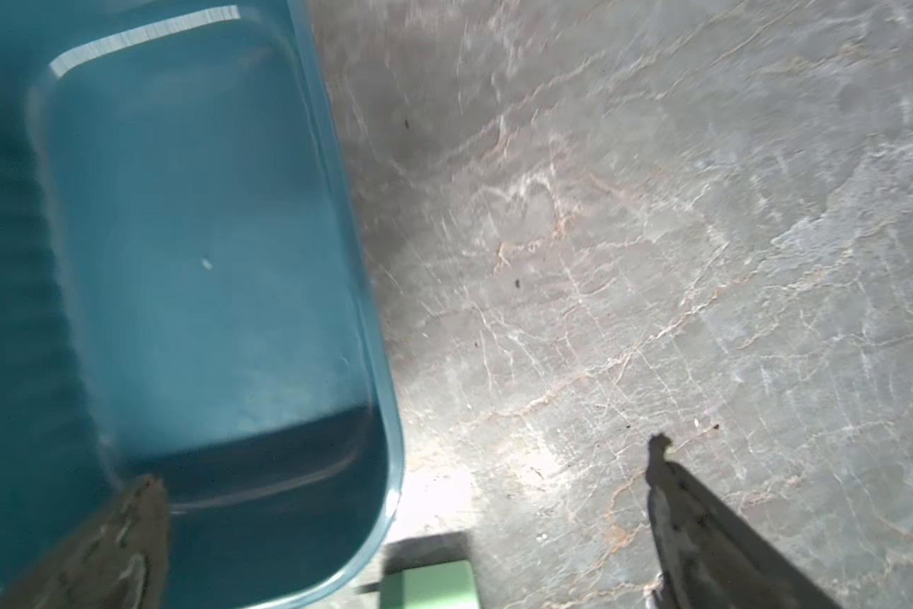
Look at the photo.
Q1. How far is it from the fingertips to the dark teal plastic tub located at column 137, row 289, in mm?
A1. 195 mm

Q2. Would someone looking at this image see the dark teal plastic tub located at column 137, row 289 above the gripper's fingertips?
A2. yes

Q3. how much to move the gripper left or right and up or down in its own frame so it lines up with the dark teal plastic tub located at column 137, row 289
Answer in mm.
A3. 133 mm to the left and 35 mm down

